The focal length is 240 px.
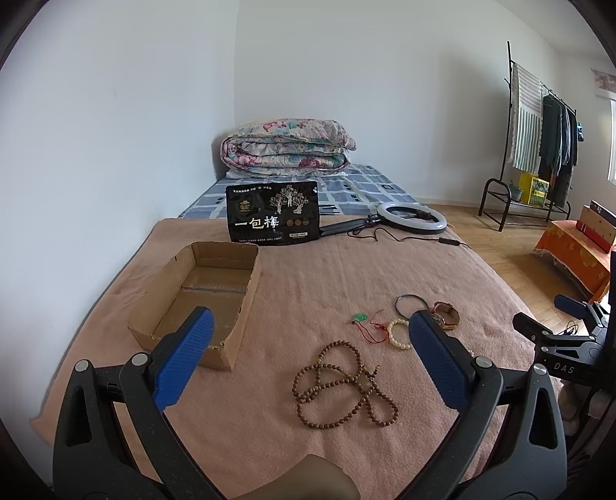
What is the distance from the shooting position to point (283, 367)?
0.299 meters

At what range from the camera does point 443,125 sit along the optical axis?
159.5cm

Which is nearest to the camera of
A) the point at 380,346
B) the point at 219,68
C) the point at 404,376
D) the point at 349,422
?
the point at 349,422

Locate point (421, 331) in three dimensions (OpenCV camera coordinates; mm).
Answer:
(50, 40, 92)

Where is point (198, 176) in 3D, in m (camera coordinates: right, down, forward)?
(-0.516, -0.310, 1.000)

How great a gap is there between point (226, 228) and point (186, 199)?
1.238 feet

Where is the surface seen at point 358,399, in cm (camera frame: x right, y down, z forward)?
(6.5, 20.3, 25.3)

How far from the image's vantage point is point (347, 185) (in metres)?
1.161

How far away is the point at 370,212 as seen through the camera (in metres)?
0.851

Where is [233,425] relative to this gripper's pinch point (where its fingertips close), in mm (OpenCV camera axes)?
(-92, 190, 84)

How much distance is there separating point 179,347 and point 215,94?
1.425m

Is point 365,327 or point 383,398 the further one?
point 365,327

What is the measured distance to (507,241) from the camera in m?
1.349

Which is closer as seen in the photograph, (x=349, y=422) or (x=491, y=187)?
(x=349, y=422)

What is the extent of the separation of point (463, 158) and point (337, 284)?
6.681 feet

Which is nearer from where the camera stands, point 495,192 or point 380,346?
point 380,346

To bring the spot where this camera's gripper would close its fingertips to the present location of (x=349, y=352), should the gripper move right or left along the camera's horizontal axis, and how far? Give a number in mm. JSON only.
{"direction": "right", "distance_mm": 62}

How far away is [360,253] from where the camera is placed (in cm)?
57.1

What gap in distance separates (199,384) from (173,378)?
0.263m

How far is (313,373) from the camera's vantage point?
292 millimetres

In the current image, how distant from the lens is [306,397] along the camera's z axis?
0.258 metres

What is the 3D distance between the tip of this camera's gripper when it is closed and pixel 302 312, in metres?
0.280

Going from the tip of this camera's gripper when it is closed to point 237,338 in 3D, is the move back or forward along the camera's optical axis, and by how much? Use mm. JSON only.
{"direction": "forward", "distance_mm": 178}

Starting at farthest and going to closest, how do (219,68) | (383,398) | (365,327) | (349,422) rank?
(219,68), (365,327), (383,398), (349,422)

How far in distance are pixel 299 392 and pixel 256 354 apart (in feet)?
0.291

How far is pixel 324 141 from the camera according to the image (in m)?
1.189

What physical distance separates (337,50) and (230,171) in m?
1.208
